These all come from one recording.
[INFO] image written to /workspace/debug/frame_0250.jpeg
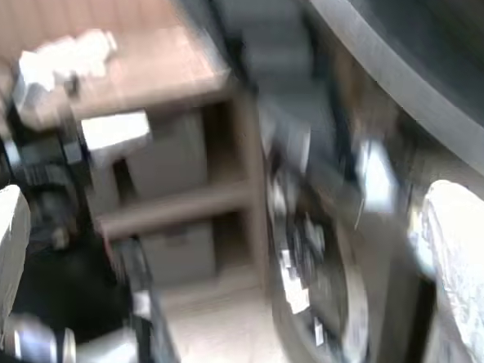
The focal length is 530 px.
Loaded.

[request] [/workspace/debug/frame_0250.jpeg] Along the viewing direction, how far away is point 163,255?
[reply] 5.7 feet.
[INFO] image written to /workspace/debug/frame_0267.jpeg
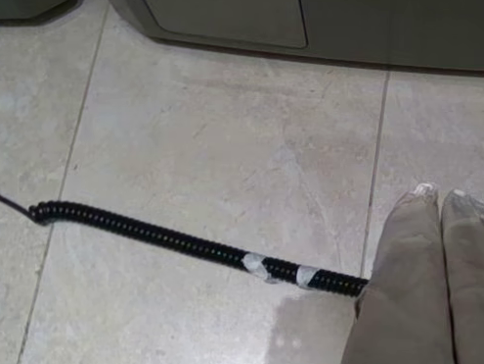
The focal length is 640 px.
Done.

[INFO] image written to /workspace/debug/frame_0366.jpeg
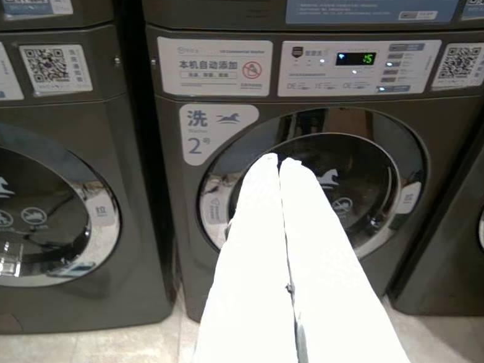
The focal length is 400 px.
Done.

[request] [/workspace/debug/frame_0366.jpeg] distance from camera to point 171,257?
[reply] 3.9 feet.
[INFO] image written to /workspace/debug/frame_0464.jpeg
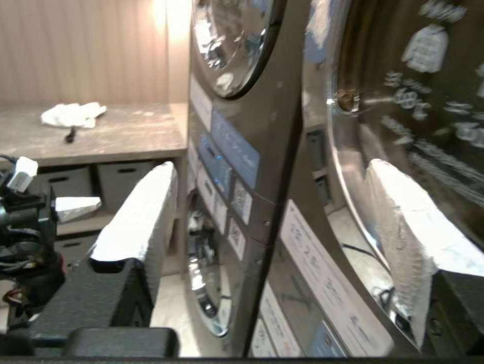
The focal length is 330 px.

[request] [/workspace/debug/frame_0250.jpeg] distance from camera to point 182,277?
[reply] 6.1 feet.
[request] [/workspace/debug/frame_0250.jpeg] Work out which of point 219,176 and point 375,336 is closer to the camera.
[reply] Point 375,336.
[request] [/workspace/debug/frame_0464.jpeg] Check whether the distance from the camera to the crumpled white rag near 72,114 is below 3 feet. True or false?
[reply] False.
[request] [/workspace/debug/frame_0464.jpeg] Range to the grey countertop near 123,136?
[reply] 4.7 feet.
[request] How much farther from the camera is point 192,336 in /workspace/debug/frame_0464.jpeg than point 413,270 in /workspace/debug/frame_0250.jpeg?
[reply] 2.4 feet.
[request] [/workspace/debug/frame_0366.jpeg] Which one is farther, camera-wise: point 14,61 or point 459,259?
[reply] Point 459,259.
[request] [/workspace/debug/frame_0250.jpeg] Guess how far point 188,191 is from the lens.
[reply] 5.2 feet.
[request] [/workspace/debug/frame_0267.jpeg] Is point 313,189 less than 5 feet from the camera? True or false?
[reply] True.
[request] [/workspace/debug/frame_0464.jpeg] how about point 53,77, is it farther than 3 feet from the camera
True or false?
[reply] True.
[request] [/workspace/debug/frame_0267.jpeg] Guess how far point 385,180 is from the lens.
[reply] 2.2 feet.
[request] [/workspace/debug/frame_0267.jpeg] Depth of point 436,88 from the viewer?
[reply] 2.3 feet.
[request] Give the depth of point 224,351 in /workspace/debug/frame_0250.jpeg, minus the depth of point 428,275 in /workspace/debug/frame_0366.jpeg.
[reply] 1.6 feet.
